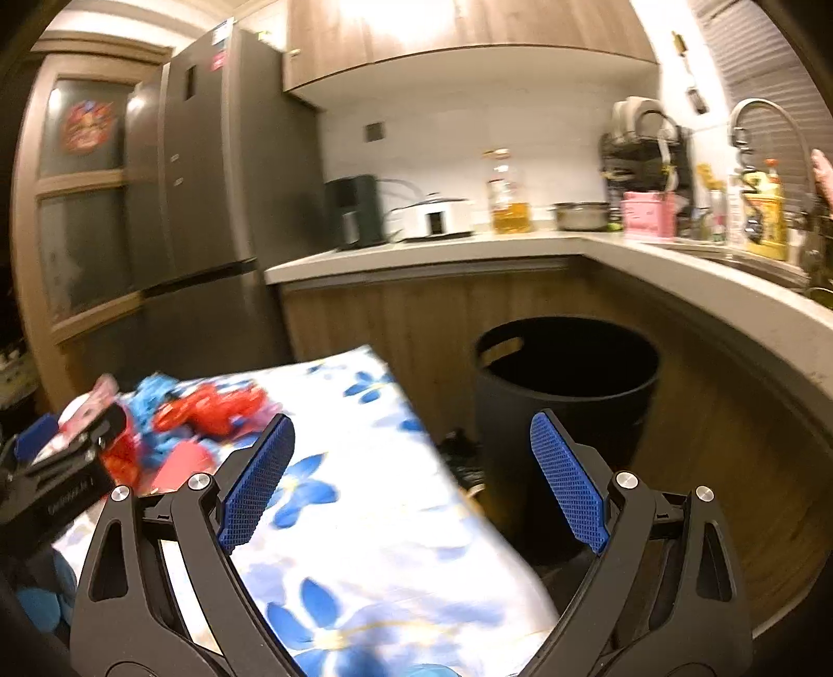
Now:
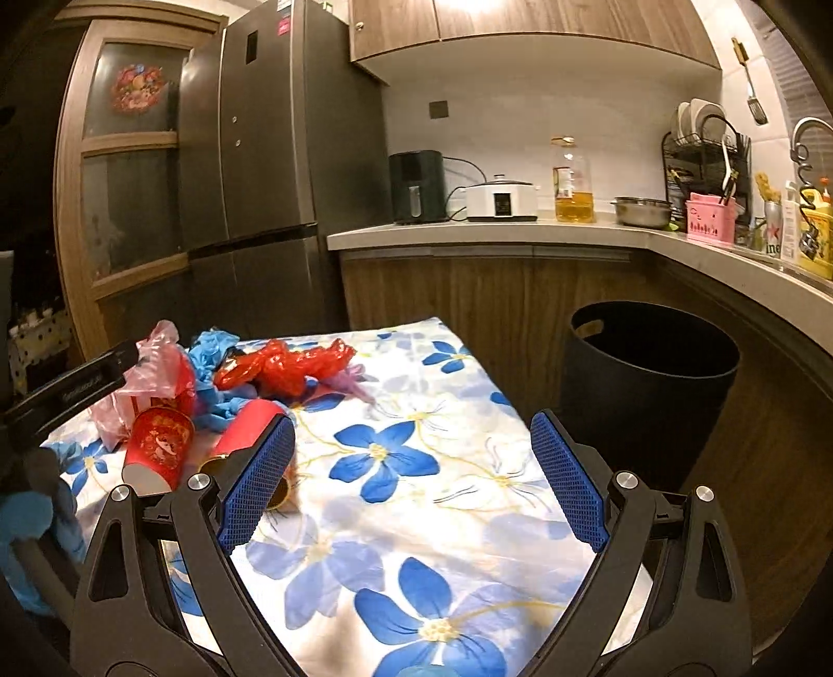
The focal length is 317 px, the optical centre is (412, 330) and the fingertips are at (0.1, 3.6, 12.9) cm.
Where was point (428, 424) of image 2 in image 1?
[340, 454]
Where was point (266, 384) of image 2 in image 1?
[199, 424]
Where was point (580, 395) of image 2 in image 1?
[485, 423]
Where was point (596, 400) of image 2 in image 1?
[498, 426]
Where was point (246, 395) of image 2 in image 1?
[182, 435]
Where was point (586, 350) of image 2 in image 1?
[483, 379]
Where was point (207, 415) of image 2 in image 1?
[150, 456]
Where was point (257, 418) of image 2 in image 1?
[188, 456]
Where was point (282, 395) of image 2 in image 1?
[213, 434]
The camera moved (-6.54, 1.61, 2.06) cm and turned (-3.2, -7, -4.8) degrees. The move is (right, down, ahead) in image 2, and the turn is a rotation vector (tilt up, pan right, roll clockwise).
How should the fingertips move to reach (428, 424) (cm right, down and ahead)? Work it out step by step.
In image 1: (340, 454)
Lens distortion: too large to triangulate
Depth ≈ 30.2 cm
Right of the camera ≈ 1.6 cm
Down from the camera ≈ 9.2 cm
From the fingertips = (right, down, depth) - fingertips = (1.6, 9.2, 30.2) - (0.1, 3.6, 12.9) = (1.5, 5.6, 17.3) cm
Would the fingertips close on that exact spot? no
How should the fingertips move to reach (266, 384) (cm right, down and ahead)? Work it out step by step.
In image 1: (199, 424)
Lens distortion: too large to triangulate
Depth ≈ 31.7 cm
Right of the camera ≈ -16.0 cm
Down from the camera ≈ 5.8 cm
From the fingertips = (right, down, depth) - fingertips = (-16.0, 5.8, 31.7) - (0.1, 3.6, 12.9) = (-16.1, 2.2, 18.8) cm
Would the fingertips close on that exact spot? no
